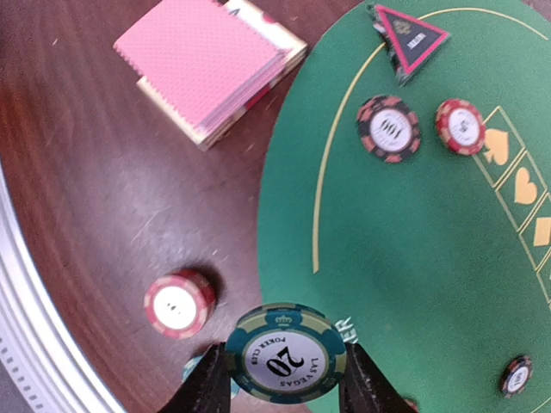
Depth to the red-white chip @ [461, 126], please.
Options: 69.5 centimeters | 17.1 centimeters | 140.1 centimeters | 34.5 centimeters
17.1 centimeters

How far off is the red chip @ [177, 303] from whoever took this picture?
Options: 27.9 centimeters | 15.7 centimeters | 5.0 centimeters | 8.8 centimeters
15.7 centimeters

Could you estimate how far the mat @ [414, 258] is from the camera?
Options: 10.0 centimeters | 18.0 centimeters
18.0 centimeters

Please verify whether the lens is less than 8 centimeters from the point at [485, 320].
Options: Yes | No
No

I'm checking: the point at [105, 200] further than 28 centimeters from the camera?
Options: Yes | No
No

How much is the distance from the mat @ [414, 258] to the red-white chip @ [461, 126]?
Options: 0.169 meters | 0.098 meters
0.098 meters

